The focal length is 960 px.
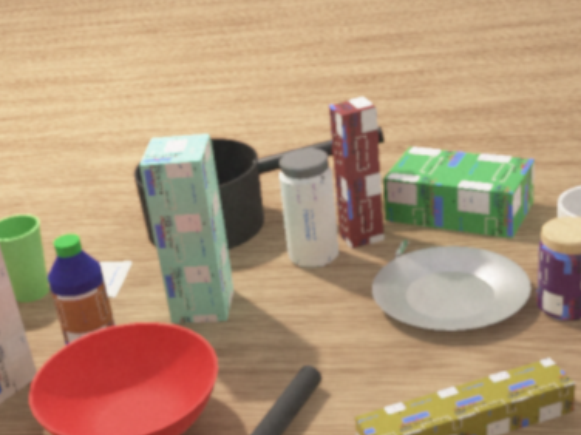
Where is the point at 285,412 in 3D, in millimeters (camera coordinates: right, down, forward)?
(-6, 191, 932)

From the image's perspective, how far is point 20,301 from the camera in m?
1.21

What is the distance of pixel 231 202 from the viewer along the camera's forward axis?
124.2 centimetres

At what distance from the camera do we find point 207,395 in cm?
91.3

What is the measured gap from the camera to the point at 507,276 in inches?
44.33

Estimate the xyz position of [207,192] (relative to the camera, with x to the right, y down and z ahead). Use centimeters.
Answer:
(-9.2, -2.8, 105.2)

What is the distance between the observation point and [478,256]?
1.17 m

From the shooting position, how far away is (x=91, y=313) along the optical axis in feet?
3.50

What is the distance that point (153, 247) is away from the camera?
129.6 cm

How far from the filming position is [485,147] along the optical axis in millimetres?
1460

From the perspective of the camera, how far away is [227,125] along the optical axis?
1.64 meters
